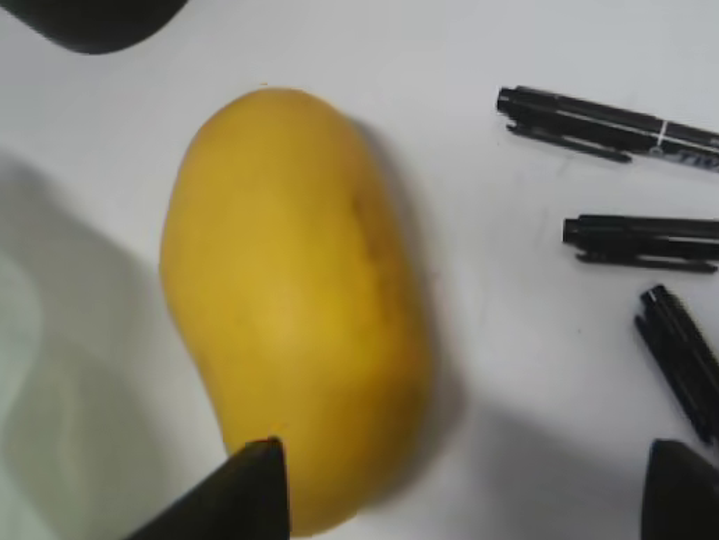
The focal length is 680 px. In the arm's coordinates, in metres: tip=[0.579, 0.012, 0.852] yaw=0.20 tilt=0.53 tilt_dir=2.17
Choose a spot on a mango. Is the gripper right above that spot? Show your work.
Mango: at (294, 289)
Going straight down, the gripper lands at: (518, 462)
Offset right in the image ≈ -0.046 m
Offset up in the image ≈ 0.043 m
Image right, in the arm's axes = (cos(yaw), sin(yaw)) = (cos(0.20), sin(0.20)) = (0.980, 0.199)
Image up, in the arm's axes = (-sin(yaw), cos(yaw)) = (-0.199, 0.980)
Move = offset right * image right + offset up * image up = -0.046 * (0.980, 0.199) + 0.043 * (-0.199, 0.980) = (-0.054, 0.033) m
New position = tip + move = (0.579, 0.012) + (-0.054, 0.033) = (0.525, 0.045) m
Length of the move = sqrt((-0.054)^2 + 0.033^2) = 0.063 m
Lined up (within 0.02 m)? 0.063 >= 0.02, so no
